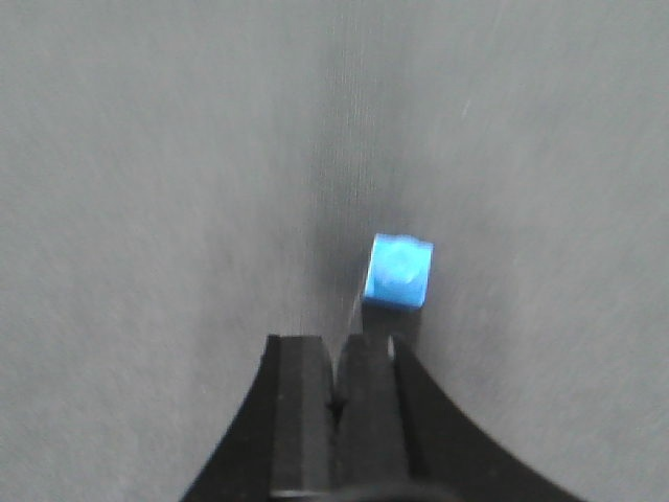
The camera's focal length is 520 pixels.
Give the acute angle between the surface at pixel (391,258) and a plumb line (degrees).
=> 75
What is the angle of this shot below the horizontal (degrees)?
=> 76
